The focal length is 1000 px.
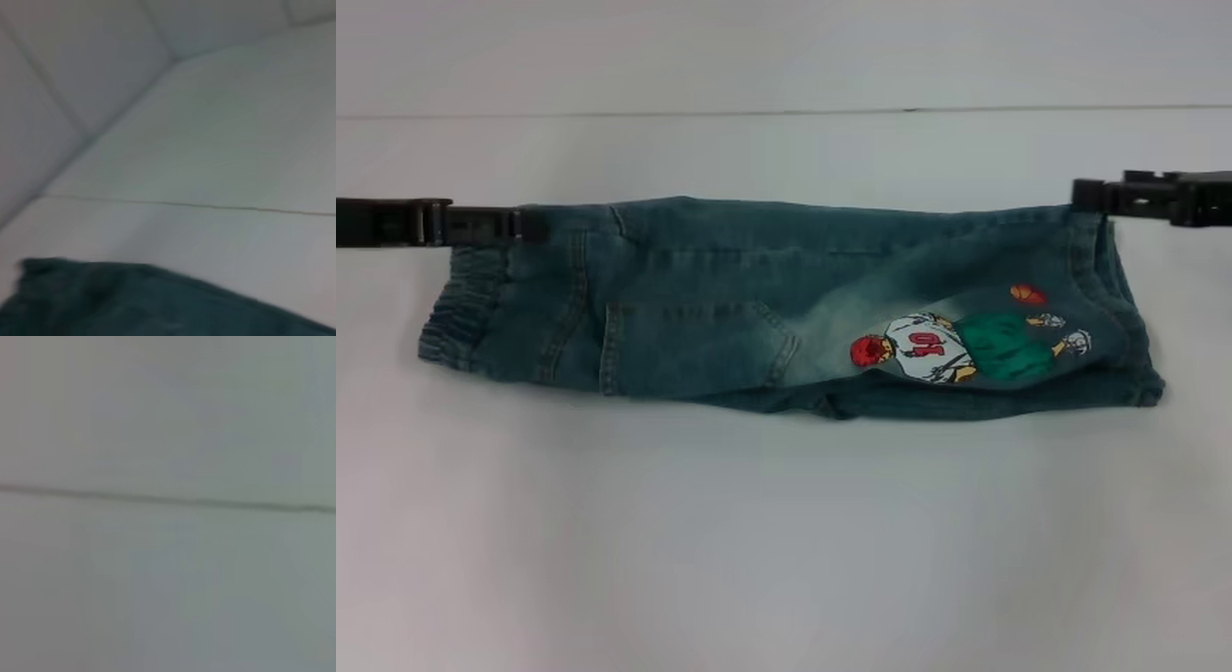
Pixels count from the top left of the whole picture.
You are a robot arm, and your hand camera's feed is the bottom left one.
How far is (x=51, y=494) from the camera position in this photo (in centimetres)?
41.2

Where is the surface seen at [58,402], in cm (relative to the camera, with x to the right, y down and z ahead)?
(-4.8, -4.5, 45.4)

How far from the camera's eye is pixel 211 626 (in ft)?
1.31

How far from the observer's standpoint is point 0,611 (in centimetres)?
36.1

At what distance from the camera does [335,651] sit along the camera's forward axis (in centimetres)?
42.2

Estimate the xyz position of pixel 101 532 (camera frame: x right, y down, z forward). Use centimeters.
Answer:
(-2.7, 1.2, 40.9)

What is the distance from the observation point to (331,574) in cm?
45.7

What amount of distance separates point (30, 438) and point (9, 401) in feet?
0.07

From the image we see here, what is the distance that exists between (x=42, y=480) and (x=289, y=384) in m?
0.19

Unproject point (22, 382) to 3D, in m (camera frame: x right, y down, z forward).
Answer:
(-0.063, -0.053, 0.452)

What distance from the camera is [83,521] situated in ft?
1.34

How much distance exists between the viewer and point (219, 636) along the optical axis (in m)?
0.40

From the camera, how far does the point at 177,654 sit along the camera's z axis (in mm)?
382

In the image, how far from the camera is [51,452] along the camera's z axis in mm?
430

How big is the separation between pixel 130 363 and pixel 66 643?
0.600 ft
